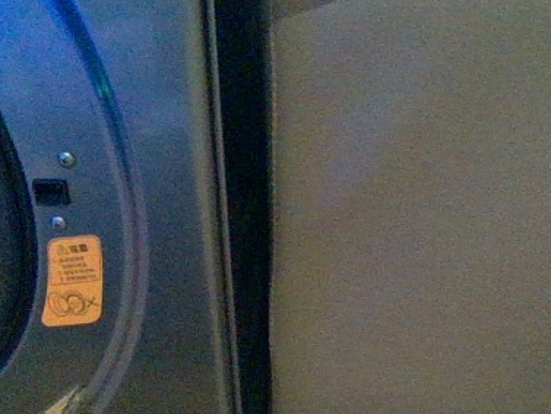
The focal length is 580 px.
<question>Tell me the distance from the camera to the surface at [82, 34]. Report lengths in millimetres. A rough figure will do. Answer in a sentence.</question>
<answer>The camera is separated from the surface at [82, 34] by 276 millimeters.</answer>
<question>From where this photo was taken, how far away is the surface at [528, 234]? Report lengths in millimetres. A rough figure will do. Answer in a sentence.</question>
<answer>Along the camera's viewing axis, the surface at [528, 234] is 333 millimeters out.</answer>
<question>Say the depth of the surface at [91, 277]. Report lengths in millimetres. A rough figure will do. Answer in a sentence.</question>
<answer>Relative to the camera, the surface at [91, 277] sits at a depth of 337 millimeters.</answer>
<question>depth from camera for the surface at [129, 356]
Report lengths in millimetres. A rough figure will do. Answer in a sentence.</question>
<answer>The depth of the surface at [129, 356] is 360 millimeters.</answer>
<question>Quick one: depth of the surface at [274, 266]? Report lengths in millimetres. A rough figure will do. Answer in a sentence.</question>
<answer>The surface at [274, 266] lies at roughly 359 millimeters from the camera.</answer>
